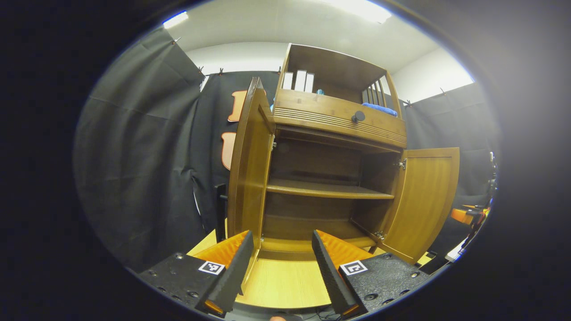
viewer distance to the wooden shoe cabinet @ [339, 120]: 0.42 m
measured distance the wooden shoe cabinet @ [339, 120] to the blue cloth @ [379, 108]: 0.24 m
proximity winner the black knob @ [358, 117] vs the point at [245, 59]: The black knob @ [358, 117]
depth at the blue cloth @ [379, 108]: 0.46 m
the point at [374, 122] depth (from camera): 0.42 m
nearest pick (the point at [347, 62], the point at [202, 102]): The point at [347, 62]
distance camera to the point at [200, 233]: 0.82 m
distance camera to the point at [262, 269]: 0.39 m
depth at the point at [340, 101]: 0.42 m
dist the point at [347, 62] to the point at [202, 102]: 0.99 m
